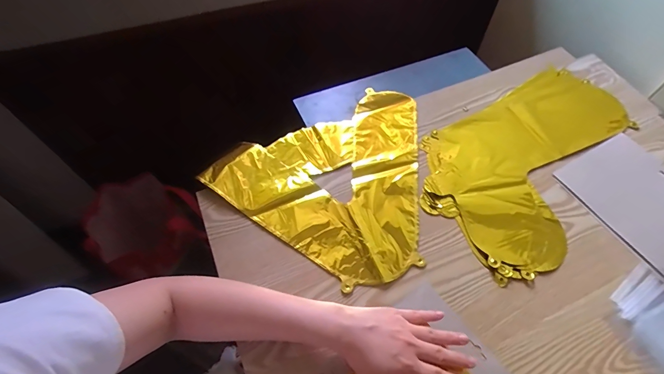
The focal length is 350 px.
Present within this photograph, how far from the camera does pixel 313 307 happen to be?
0.38 metres

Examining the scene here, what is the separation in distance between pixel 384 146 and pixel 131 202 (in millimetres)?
796

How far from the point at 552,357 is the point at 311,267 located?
31.2cm

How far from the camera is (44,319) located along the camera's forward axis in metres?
0.25

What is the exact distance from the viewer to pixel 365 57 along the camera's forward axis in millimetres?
1131

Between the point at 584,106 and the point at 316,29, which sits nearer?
the point at 584,106

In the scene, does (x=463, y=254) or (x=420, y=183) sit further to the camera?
(x=420, y=183)

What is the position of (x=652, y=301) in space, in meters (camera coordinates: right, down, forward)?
(0.414, 0.148, 0.450)

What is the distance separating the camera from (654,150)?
58.5 centimetres

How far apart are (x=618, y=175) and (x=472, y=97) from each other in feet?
0.86

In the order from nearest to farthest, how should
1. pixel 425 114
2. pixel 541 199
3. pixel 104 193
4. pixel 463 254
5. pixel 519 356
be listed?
pixel 519 356
pixel 463 254
pixel 541 199
pixel 425 114
pixel 104 193

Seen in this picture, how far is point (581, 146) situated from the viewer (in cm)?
58.3

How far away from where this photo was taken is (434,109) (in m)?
0.62

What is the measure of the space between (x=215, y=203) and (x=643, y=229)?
630 mm

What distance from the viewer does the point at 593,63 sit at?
0.70m

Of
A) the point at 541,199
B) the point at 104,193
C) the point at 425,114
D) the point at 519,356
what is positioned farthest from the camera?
the point at 104,193

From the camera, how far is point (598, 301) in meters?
0.45

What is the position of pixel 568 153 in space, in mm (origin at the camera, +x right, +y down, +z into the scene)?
(393, -55, 578)

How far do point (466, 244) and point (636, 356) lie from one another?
22.6cm

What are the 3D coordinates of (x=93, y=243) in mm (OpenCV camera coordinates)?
(-625, 148, 910)

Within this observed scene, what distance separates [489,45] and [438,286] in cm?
85.4

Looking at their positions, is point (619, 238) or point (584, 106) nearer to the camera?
point (619, 238)

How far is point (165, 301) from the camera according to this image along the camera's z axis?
0.37m
